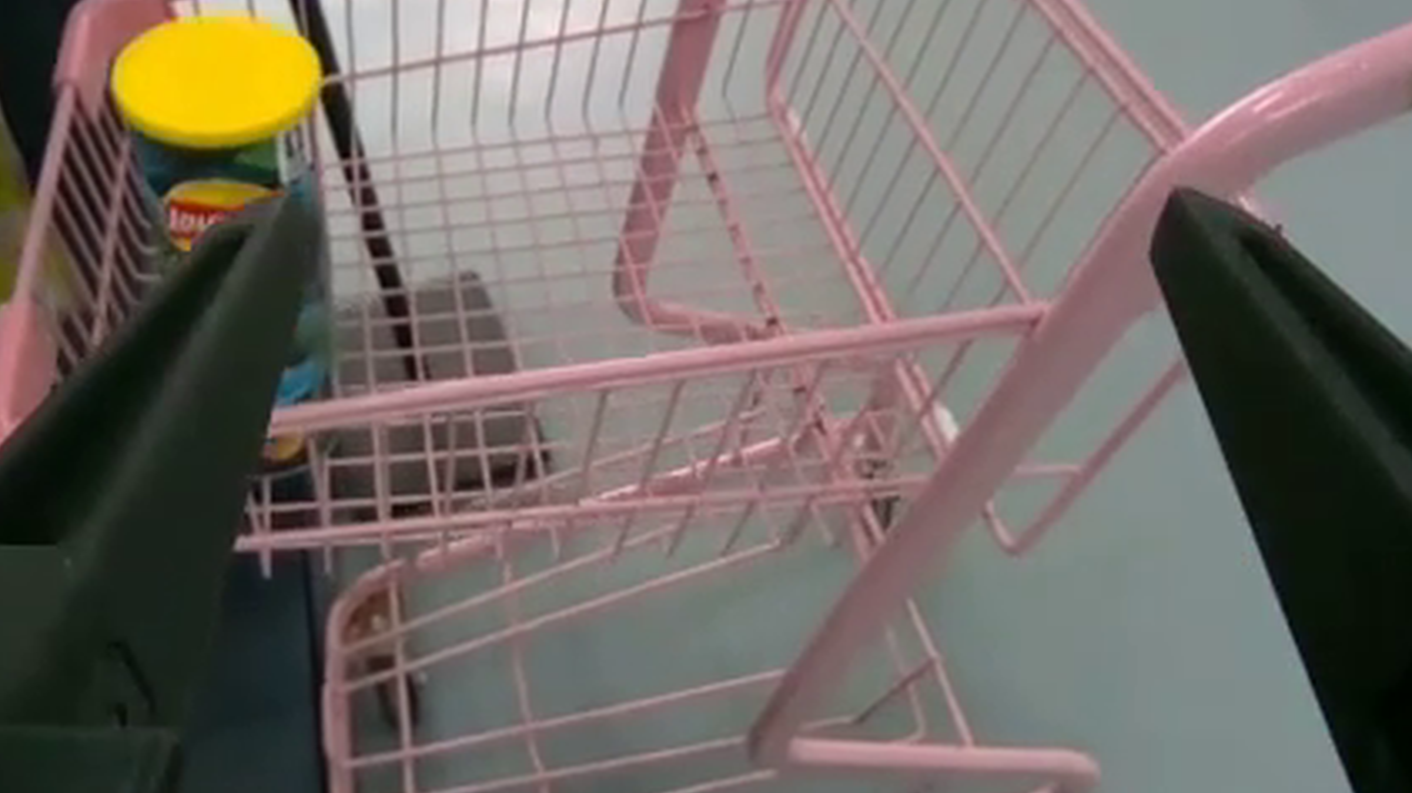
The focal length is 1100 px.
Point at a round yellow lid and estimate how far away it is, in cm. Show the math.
Position in the image: (219, 75)
Opposite edges: (112, 81), (319, 81)
Size in the image = 319 − 112 = 207 px
Real size ≈ 6.8 cm
Depth = focal length × real size / size in the image = 1100 × 6.8 / 207 = 36.1 cm
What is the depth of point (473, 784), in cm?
91.0
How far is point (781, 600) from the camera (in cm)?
102.8
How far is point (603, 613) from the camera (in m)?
1.032
